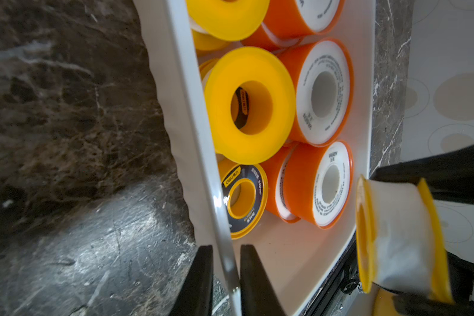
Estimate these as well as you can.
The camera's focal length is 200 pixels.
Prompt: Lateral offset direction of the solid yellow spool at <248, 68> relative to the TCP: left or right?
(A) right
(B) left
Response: A

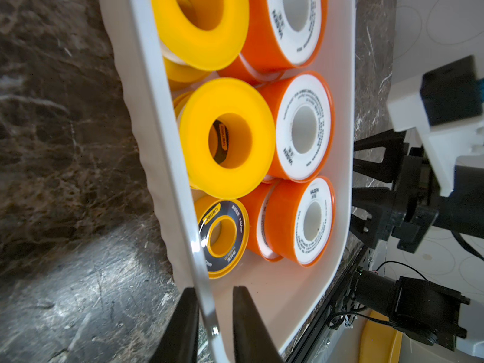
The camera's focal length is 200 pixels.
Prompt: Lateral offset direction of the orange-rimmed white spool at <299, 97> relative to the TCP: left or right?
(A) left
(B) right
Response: B

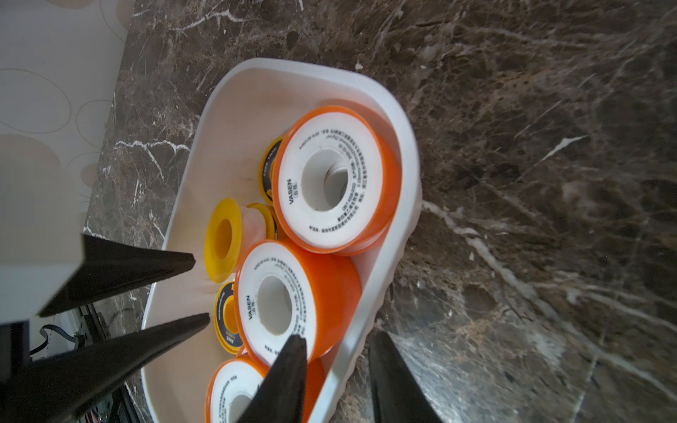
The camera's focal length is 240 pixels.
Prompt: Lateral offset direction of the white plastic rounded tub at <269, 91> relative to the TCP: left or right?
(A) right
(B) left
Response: B

